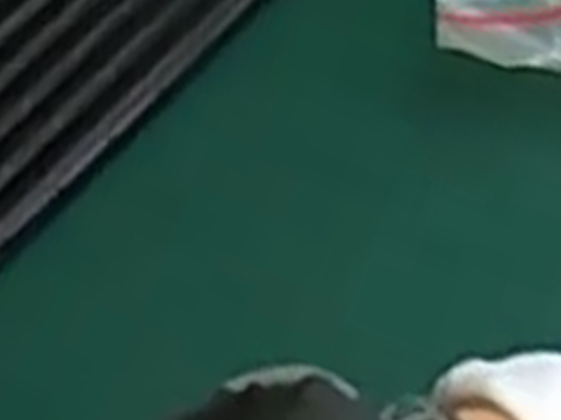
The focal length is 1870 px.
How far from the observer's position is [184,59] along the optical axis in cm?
35.3

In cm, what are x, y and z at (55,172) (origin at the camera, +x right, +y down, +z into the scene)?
(-4.1, -0.7, 33.8)

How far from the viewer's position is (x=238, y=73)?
0.352m

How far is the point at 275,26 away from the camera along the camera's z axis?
0.358m

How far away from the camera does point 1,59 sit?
1.161 ft

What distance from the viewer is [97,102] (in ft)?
1.140

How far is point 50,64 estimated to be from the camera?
352mm

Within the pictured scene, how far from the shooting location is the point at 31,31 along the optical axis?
0.358m

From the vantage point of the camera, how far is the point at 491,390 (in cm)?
25.2

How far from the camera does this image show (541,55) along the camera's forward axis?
31.8cm
